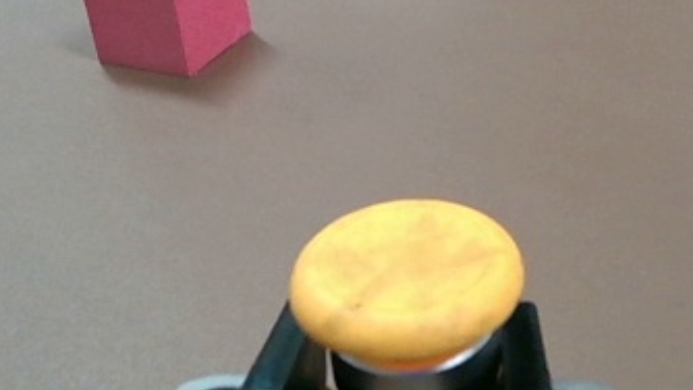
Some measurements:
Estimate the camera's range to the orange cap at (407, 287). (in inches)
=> 5.0
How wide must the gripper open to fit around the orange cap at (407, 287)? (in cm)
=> 3.8
